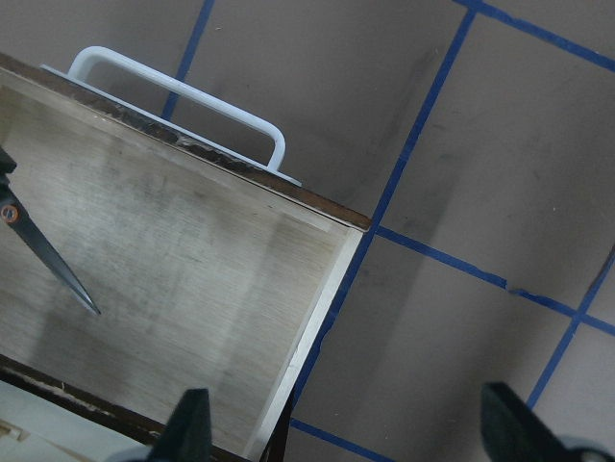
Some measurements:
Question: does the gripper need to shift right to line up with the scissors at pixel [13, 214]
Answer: no

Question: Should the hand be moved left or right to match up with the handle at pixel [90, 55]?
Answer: left

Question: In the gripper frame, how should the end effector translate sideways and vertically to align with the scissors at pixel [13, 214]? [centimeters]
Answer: 18.4 centimeters left and 5.8 centimeters up

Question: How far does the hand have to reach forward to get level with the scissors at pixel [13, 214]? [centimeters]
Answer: 10.2 centimeters

